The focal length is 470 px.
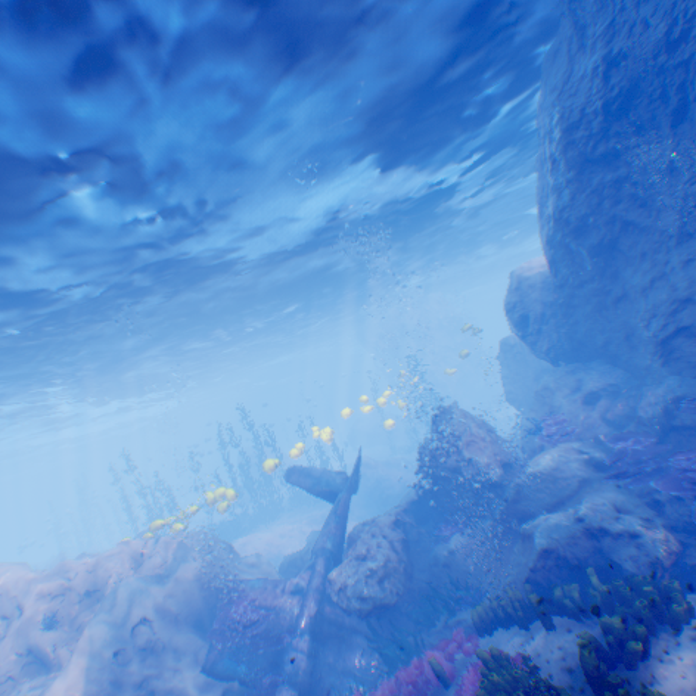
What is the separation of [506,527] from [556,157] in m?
9.41

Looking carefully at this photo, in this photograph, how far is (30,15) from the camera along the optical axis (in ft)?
19.8

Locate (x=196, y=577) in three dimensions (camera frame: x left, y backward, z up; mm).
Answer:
(4700, -14028, -7077)

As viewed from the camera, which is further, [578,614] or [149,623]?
[149,623]

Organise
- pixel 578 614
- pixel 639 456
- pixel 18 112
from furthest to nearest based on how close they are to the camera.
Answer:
pixel 639 456, pixel 578 614, pixel 18 112

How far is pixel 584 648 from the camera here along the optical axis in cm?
651

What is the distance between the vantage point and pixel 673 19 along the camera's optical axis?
884 cm

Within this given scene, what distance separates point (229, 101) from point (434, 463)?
1109 centimetres

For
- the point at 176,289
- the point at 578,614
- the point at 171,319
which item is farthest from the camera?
the point at 171,319

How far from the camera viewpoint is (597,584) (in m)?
8.25

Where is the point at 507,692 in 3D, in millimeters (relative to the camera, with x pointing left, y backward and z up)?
(-2131, -6493, -4665)

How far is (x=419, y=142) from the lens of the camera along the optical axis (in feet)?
47.1

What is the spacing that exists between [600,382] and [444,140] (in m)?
8.61

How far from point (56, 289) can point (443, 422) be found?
12.9 meters

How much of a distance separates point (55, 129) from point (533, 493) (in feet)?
42.8

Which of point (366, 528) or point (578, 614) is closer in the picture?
point (578, 614)

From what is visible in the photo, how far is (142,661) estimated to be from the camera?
1164 centimetres

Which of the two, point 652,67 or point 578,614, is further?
point 652,67

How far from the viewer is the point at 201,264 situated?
17.0 metres

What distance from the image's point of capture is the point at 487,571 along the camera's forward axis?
40.2ft

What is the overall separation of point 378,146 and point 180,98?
642 cm

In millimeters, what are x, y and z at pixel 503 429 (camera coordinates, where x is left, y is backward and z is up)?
(-11310, -35920, -6098)

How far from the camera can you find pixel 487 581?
474 inches
